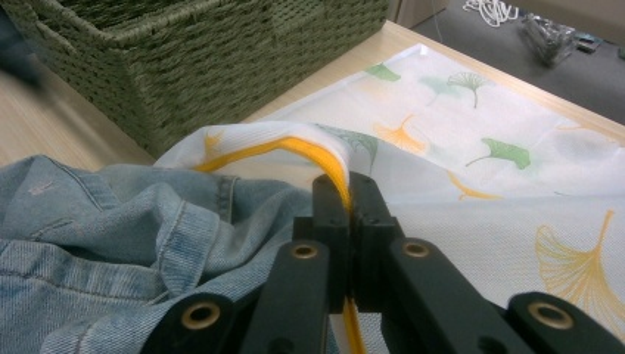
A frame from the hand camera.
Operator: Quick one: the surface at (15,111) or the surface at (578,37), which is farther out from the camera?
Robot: The surface at (578,37).
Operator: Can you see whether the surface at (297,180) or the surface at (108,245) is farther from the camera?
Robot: The surface at (297,180).
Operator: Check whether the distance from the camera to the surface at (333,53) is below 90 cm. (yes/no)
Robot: Yes.
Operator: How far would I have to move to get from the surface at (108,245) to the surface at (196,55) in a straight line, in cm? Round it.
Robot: 16 cm.
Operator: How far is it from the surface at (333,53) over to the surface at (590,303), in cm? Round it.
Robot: 35 cm.
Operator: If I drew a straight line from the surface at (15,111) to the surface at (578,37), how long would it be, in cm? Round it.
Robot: 226 cm.
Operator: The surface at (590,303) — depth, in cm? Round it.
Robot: 23 cm.
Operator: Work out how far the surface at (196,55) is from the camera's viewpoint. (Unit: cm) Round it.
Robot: 25 cm.
